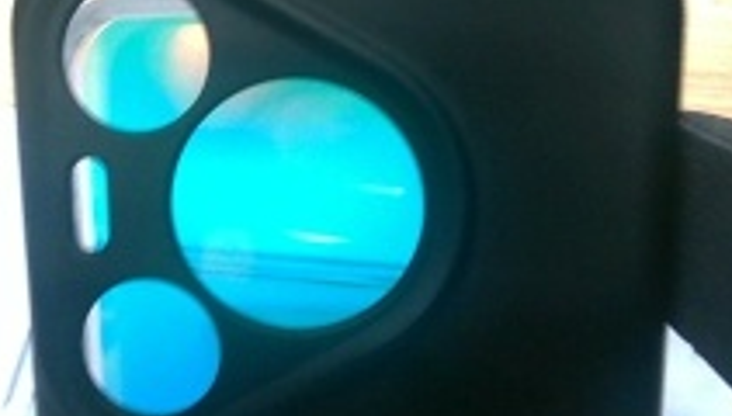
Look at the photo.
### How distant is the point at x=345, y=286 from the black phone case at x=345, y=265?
3 mm.

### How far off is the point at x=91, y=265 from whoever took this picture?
90 mm.

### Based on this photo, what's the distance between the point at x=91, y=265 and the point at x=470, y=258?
47 mm.

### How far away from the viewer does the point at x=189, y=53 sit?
78 mm.

